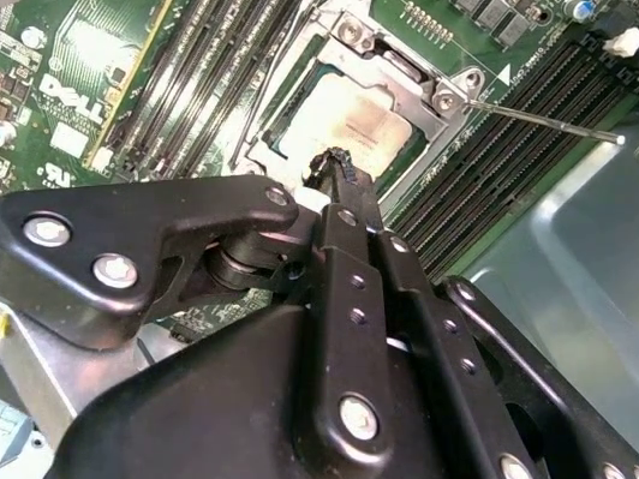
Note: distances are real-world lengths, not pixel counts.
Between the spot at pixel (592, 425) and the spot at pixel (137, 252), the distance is 9.3 cm.
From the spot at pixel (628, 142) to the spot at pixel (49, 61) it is 23.5 cm.
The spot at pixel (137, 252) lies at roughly 7.9 cm from the camera.
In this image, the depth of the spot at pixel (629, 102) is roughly 19.5 cm.
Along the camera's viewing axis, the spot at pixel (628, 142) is 19.5 cm out.
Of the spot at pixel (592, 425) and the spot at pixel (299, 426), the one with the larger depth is the spot at pixel (592, 425).
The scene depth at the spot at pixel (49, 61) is 18.0 cm.
